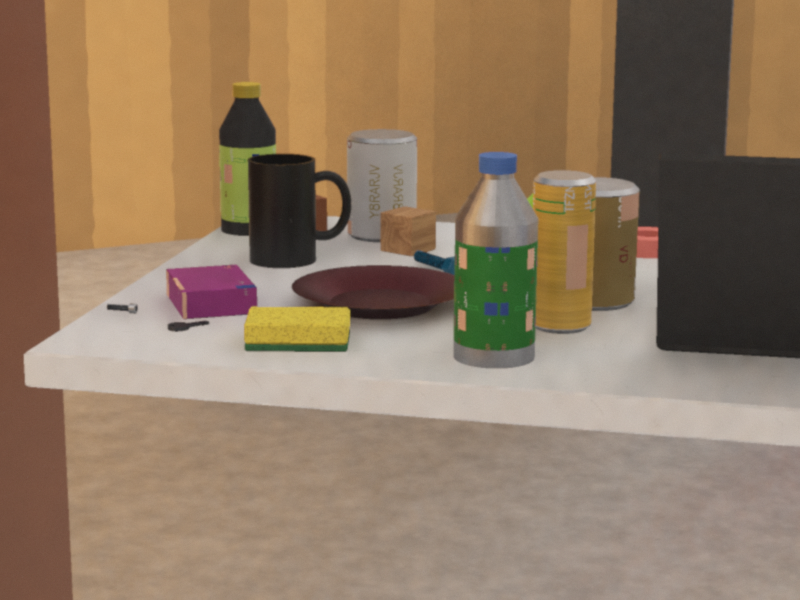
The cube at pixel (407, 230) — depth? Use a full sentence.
Looking through the camera, the cube at pixel (407, 230) is about 1.74 m away.
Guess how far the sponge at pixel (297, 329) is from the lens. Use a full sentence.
Measured from the camera, the sponge at pixel (297, 329) is 1.41 m away.
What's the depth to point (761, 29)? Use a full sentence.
The camera depth at point (761, 29) is 6.13 m.
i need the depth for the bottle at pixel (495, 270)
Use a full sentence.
The distance between the camera and the bottle at pixel (495, 270) comes out to 1.35 m.
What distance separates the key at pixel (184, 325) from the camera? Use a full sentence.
The estimated depth of the key at pixel (184, 325) from the camera is 1.47 m.
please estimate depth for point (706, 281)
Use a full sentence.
From the viewpoint of this photo, point (706, 281) is 1.35 m away.
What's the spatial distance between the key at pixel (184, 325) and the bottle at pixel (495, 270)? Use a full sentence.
The 3D distance between the key at pixel (184, 325) and the bottle at pixel (495, 270) comes to 0.29 m.
